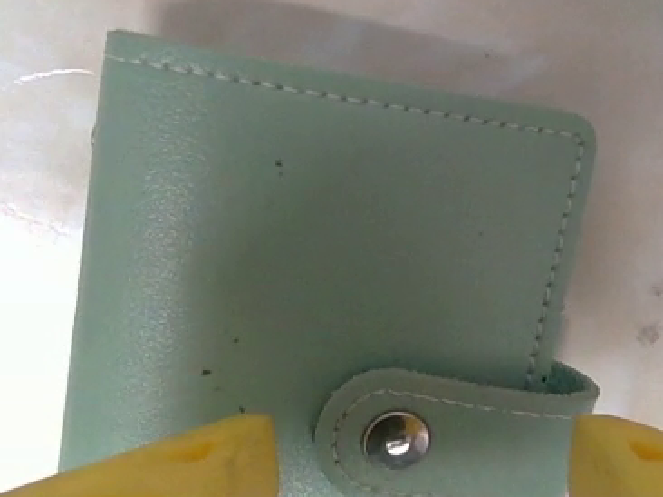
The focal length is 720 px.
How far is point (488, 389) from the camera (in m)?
0.102
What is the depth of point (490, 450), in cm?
10.4
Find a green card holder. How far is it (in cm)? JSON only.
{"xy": [325, 253], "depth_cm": 9.9}
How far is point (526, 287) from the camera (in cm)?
10.4
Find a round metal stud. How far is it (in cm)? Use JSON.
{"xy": [397, 436], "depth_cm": 10.1}
